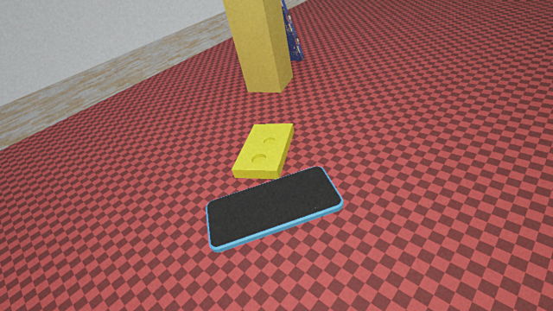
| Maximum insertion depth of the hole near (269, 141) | 3 millimeters |
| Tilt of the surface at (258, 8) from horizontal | 90 degrees |
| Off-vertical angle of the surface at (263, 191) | 90 degrees |
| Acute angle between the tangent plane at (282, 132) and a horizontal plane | 0 degrees |
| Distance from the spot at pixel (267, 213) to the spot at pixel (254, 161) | 90 millimeters |
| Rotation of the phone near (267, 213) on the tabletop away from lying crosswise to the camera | 15 degrees |
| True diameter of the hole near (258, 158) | 19 millimeters |
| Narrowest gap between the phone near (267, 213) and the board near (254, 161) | 5 millimeters |
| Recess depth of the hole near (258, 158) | 6 millimeters |
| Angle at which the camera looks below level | 38 degrees |
